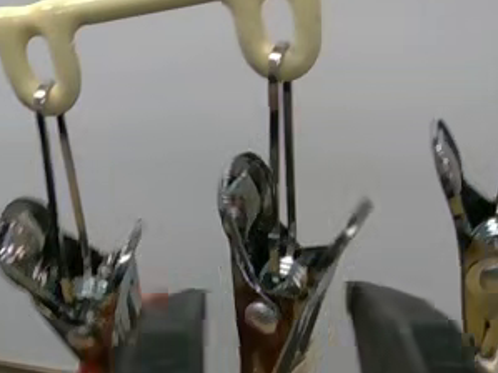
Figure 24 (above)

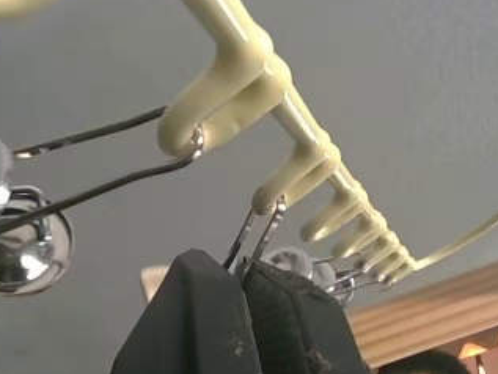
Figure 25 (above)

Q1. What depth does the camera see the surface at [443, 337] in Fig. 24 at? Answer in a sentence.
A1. From the lens, the surface at [443, 337] in Fig. 24 is about 8 cm away.

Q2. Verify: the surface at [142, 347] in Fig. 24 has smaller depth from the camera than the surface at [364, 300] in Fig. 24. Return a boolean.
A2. True

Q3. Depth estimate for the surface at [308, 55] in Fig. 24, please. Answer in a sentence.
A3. From the lens, the surface at [308, 55] in Fig. 24 is about 17 cm away.

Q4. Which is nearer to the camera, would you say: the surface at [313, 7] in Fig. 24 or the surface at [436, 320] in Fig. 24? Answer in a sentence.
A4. Between the surface at [313, 7] in Fig. 24 and the surface at [436, 320] in Fig. 24, the lens is nearest to the surface at [436, 320] in Fig. 24.

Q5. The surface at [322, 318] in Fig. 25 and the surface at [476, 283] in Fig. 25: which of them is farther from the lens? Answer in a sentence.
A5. Checking the surface at [322, 318] in Fig. 25 against the surface at [476, 283] in Fig. 25, the farther from the camera turns out to be the surface at [476, 283] in Fig. 25.

